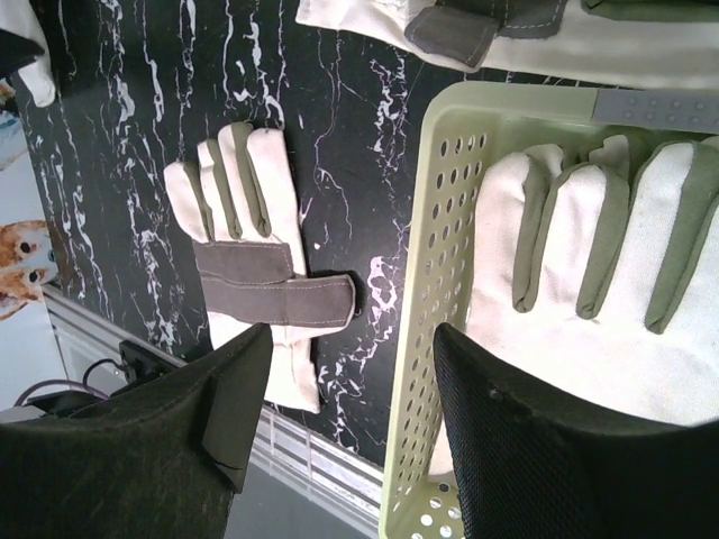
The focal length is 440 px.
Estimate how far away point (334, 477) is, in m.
0.442
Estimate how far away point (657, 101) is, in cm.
14.6
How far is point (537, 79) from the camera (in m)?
0.231
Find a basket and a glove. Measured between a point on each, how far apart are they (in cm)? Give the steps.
Basket: pixel (478, 122), depth ≈ 21.8 cm
Glove: pixel (233, 204), depth ≈ 37.2 cm
Difference in the image plane ≈ 16.7 cm
Depth difference = 37.2 − 21.8 = 15.4 cm
Straight-line distance = √(difference in the image plane² + depth difference²) = √(16.7² + 15.4²) = 22.7 cm
